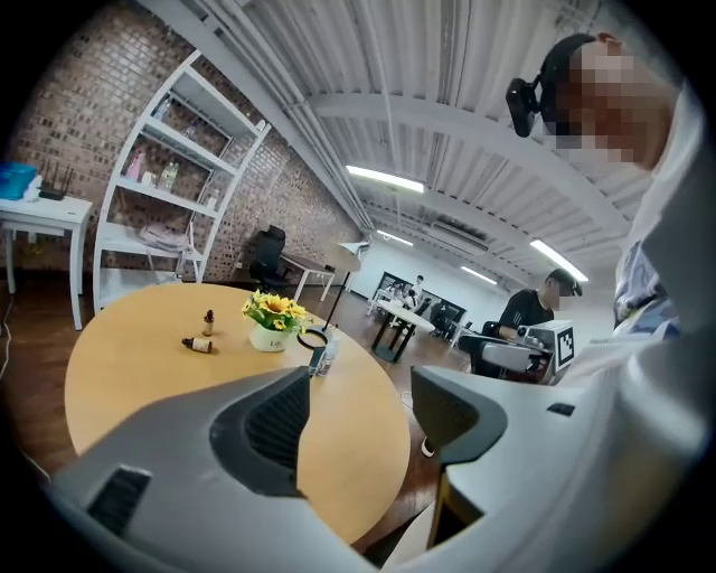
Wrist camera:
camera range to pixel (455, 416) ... 0.06 meters
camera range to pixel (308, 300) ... 3.56 meters
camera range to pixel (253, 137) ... 1.53 meters
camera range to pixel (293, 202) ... 2.77 meters
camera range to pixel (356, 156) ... 2.77 meters
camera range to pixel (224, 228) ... 1.82 meters
